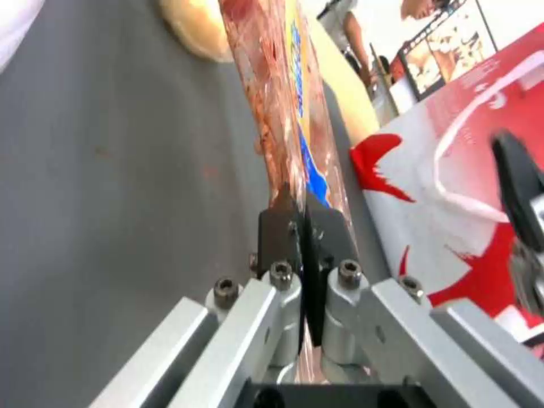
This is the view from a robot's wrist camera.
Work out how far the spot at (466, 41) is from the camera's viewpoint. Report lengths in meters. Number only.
1.357

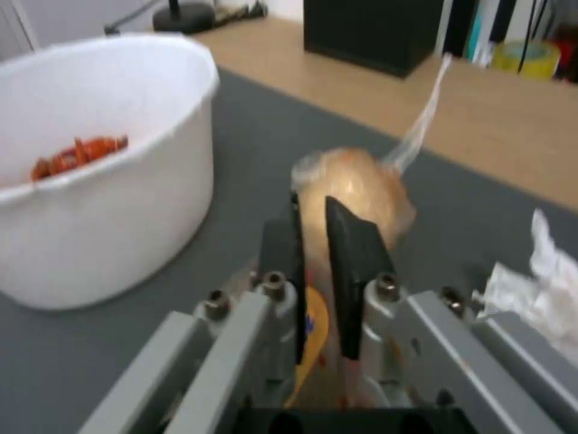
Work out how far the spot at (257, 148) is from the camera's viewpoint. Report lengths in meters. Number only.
0.352

